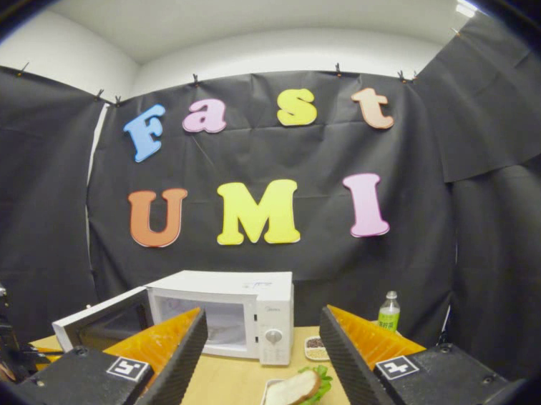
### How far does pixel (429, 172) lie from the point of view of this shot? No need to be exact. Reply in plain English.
The camera is 0.86 metres from pixel (429, 172).

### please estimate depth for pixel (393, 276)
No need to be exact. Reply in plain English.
Pixel (393, 276) sits about 0.81 metres away.

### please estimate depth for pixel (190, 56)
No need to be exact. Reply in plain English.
Maybe 1.21 metres.

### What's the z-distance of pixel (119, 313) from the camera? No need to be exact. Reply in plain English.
0.43 metres, roughly.

